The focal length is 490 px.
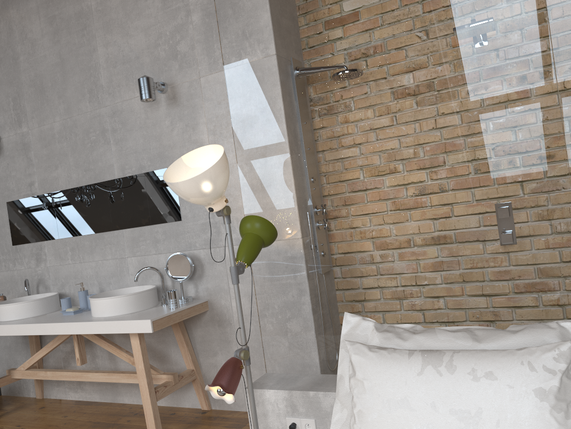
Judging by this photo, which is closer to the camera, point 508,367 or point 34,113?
point 508,367

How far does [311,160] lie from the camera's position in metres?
2.27

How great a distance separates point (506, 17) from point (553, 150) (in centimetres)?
54

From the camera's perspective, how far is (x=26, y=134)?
4076 millimetres

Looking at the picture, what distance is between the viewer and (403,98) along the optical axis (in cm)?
207

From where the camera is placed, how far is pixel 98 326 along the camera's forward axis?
3.05 m

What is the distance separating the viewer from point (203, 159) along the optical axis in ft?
6.72

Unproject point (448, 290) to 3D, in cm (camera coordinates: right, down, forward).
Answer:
(67, 31, 204)

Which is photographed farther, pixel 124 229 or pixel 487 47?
pixel 124 229

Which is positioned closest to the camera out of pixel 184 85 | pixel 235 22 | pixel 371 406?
pixel 371 406

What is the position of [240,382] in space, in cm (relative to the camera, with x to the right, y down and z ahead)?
(-30, 112, 329)

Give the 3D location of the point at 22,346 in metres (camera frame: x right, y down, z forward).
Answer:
(-2.28, 1.14, 4.28)

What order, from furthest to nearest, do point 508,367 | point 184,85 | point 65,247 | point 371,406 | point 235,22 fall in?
point 65,247 > point 184,85 > point 235,22 > point 371,406 > point 508,367

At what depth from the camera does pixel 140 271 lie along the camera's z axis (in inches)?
133

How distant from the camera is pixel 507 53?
1.88 metres

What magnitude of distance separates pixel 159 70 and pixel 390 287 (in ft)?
7.41

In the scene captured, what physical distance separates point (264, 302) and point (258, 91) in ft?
3.35

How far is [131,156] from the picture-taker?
11.8 feet

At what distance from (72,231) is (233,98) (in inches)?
85.0

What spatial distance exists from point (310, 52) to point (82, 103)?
2262 mm

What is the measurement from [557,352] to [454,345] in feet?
1.13

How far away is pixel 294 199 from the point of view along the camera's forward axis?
2.32 metres
